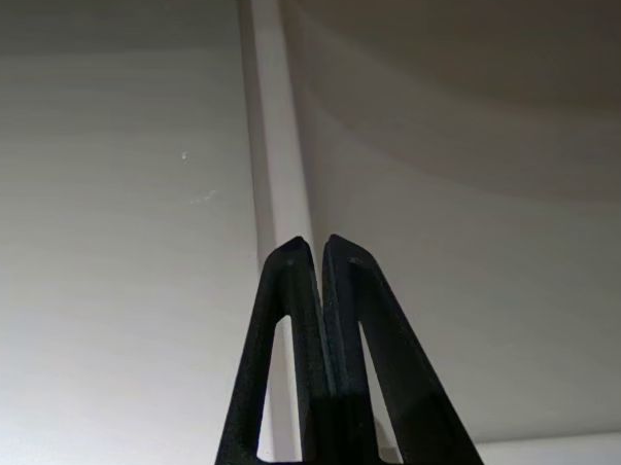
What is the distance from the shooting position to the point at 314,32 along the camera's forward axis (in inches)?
17.61

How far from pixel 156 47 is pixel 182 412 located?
0.865ft

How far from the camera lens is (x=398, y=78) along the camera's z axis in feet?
1.566

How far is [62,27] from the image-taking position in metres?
0.451

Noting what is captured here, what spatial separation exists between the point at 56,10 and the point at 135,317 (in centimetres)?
26.6

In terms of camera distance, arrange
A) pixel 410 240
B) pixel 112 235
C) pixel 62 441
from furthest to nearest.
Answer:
1. pixel 410 240
2. pixel 112 235
3. pixel 62 441

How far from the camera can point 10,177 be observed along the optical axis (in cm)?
35.7

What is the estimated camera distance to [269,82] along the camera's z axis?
0.342 metres

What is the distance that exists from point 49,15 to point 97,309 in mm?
252

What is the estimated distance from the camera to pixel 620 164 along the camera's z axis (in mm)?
496

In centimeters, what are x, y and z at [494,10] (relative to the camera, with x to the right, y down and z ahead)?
(12.0, -14.6, 46.7)

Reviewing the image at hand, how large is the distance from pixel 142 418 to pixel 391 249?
0.611 feet

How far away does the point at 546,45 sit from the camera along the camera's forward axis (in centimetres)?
48.6

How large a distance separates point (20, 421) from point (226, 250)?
0.417 feet

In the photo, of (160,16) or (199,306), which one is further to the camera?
(160,16)

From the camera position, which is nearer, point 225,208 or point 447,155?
point 225,208

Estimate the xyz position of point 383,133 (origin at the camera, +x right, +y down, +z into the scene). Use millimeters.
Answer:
(46, -64, 449)

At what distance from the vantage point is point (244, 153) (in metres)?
0.386

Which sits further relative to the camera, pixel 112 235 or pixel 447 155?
pixel 447 155

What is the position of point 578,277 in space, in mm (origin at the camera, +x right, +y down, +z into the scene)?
(163, 28, 423)

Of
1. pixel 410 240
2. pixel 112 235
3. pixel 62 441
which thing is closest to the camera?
pixel 62 441

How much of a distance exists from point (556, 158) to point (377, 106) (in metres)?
0.136

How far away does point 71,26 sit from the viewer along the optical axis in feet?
1.482
